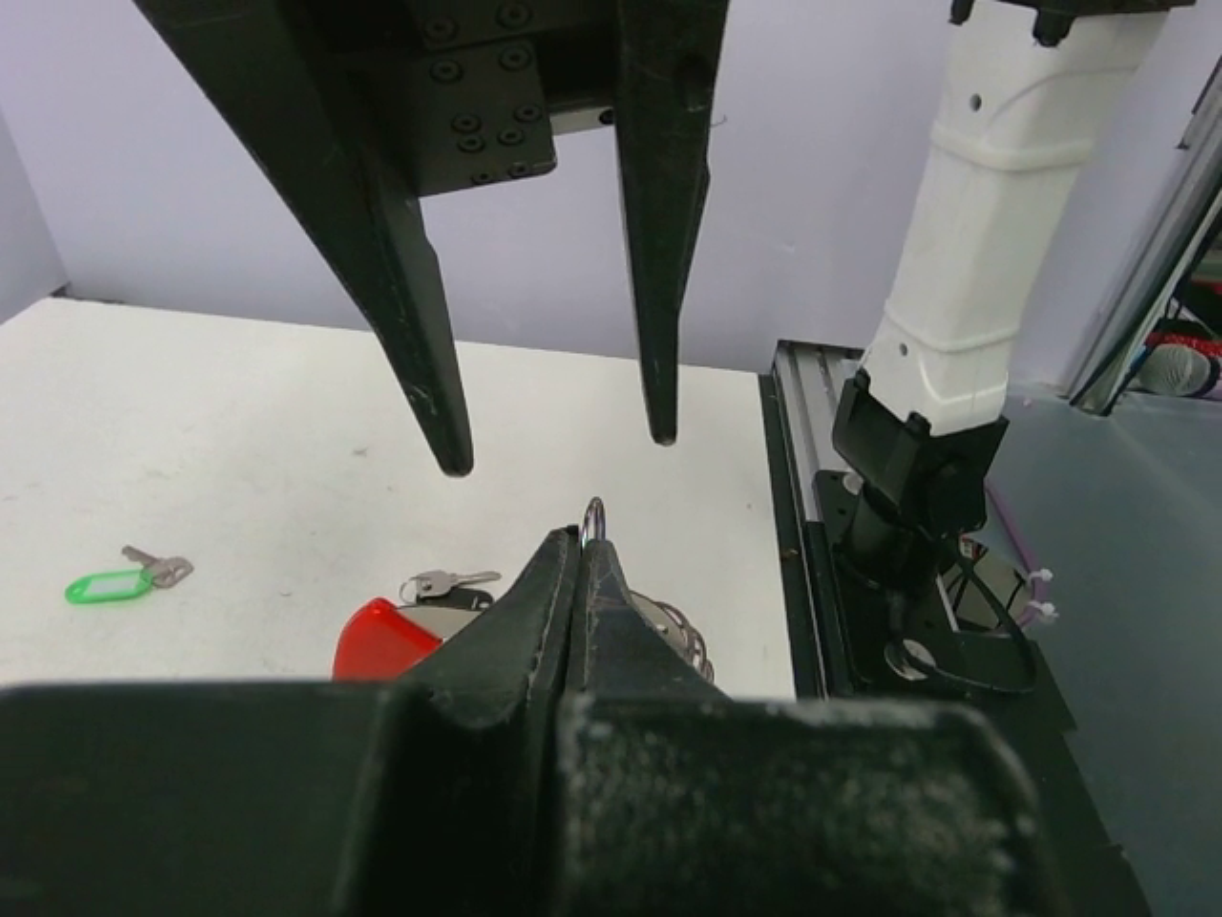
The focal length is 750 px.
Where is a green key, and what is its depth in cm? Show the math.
Position in the image: (125, 583)
Opposite edges: (65, 591), (152, 582)
Size in pixels = √((152 − 65)² + (591 − 582)²) = 87 px
Real size ≈ 5.0 cm
Depth = focal length × real size / size in pixels = 750 × 5.0 / 87 = 43.1 cm
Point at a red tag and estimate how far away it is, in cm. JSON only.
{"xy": [379, 644], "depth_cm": 17.5}
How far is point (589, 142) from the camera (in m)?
0.646
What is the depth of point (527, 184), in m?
0.673
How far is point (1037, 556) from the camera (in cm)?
54.0
